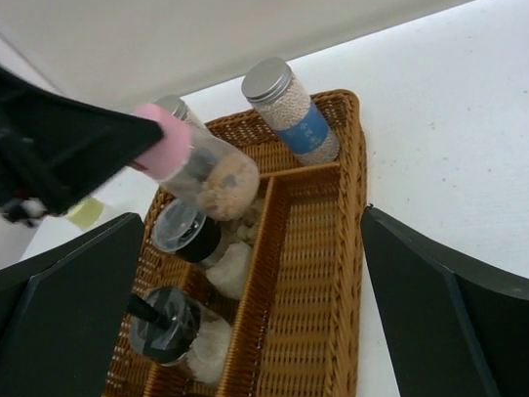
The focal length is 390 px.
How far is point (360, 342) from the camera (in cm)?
35.8
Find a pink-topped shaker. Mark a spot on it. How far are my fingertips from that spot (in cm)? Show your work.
Where the fingertips would meet: at (250, 219), depth ≈ 14.9 cm
Pink-topped shaker: at (195, 165), depth ≈ 28.8 cm
Forward = object depth − fingertip depth = 28.8 − 14.9 = 13.9 cm
Right of the fingertips ≈ -4.5 cm
Down from the fingertips ≈ -2.2 cm
Straight-line distance = √(forward² + right² + down²) = √(13.9² + (-4.5)² + (-2.2)²) = 14.8 cm
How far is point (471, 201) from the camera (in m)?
0.390
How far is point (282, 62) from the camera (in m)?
0.412
